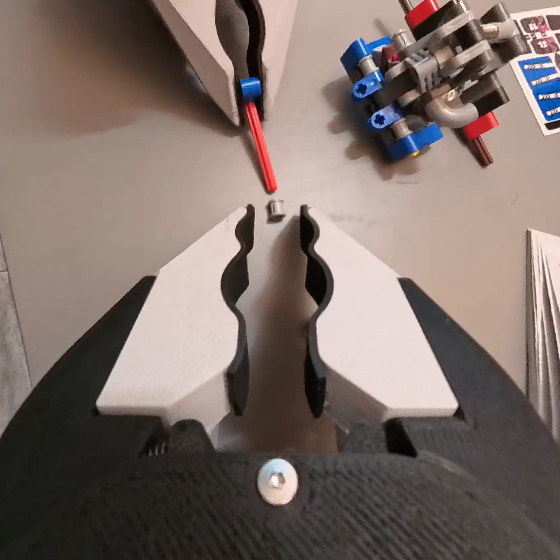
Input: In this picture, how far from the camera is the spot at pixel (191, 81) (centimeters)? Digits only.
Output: 15.5
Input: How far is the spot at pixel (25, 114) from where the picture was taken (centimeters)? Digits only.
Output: 14.1
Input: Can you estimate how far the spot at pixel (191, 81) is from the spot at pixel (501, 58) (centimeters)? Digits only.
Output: 14.3
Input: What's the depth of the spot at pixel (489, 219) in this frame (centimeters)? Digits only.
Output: 17.5
